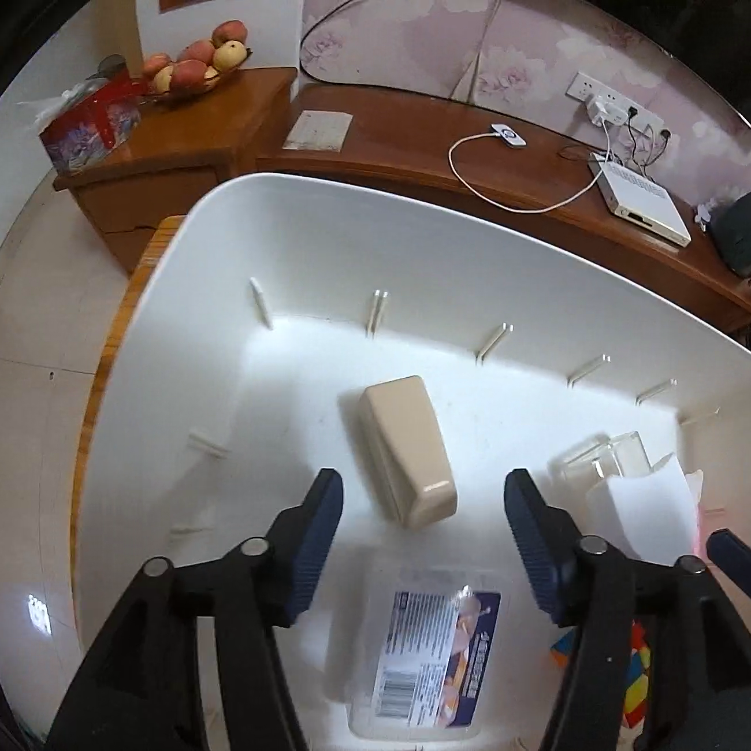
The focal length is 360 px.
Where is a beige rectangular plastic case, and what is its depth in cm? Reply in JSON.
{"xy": [408, 445], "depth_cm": 12.3}
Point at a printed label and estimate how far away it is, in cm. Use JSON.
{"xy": [426, 647], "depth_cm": 10.6}
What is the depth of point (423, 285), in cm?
13.9
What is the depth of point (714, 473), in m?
0.173
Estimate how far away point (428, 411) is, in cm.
13.1
